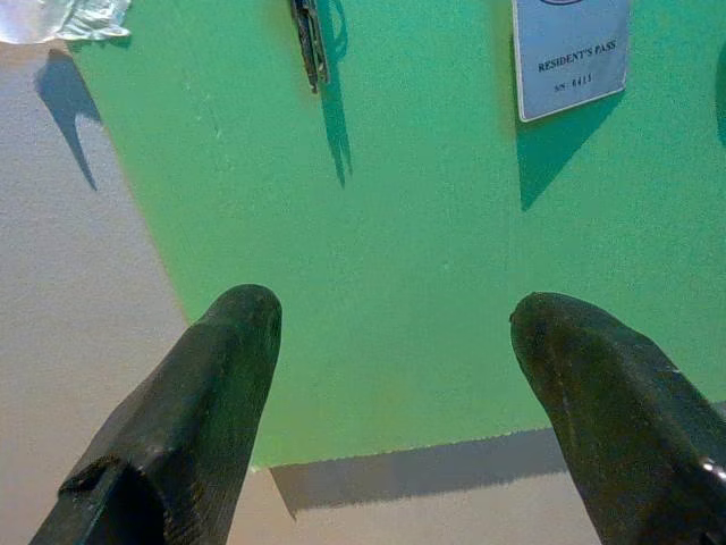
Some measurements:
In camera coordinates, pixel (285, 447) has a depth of 10 in.
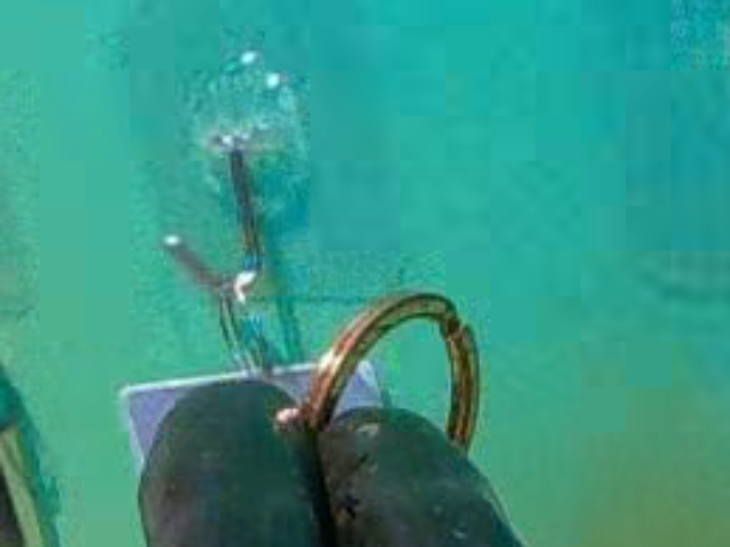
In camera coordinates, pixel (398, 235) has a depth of 7 in.
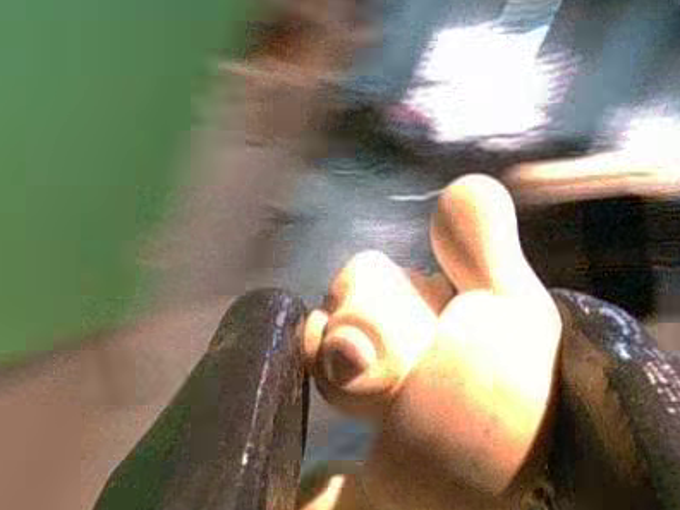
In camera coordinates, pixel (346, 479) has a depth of 4 in.
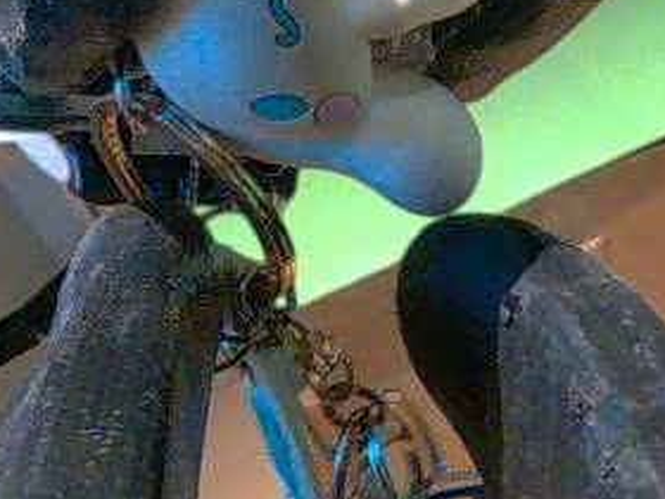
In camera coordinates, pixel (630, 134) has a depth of 31 in.
